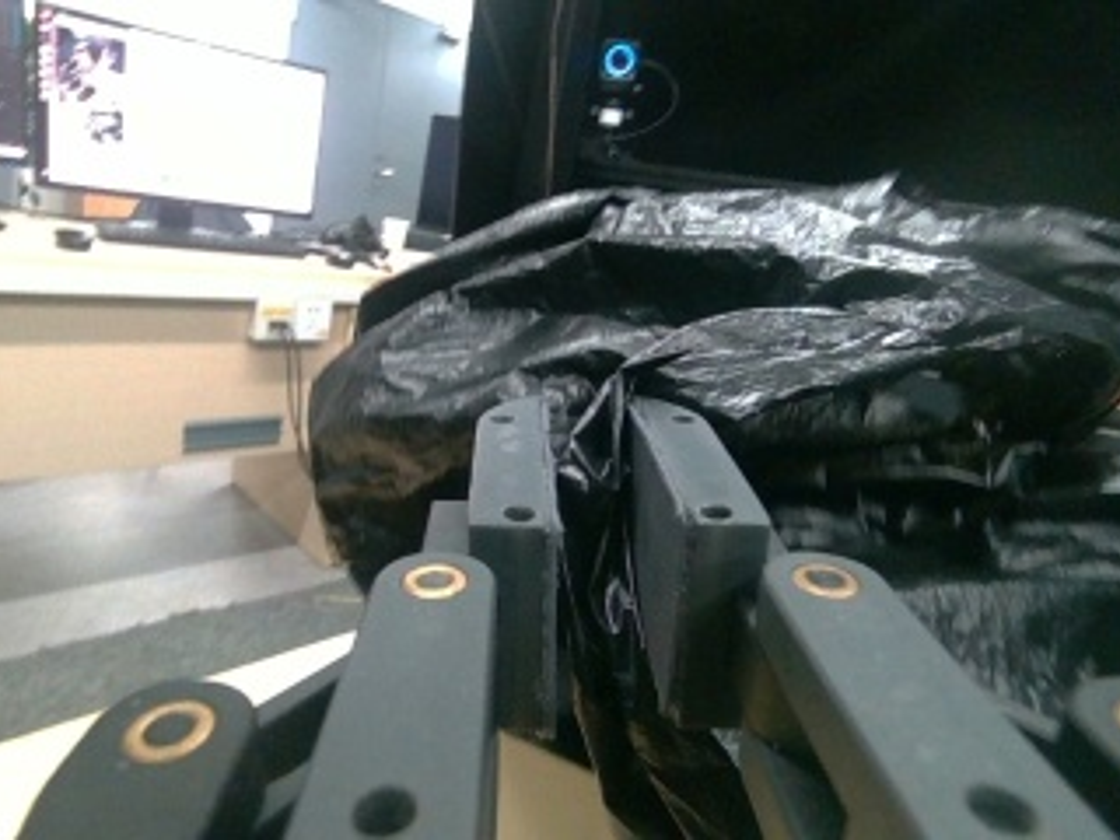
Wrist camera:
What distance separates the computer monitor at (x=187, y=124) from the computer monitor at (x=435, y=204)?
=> 83.6 cm.
